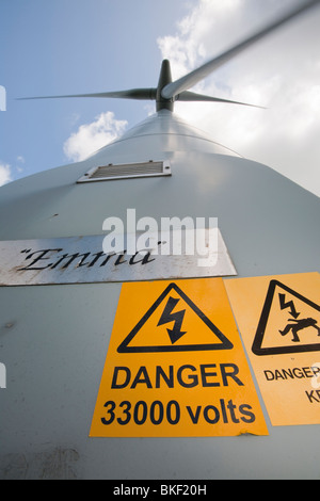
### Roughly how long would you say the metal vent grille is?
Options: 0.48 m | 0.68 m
0.48 m

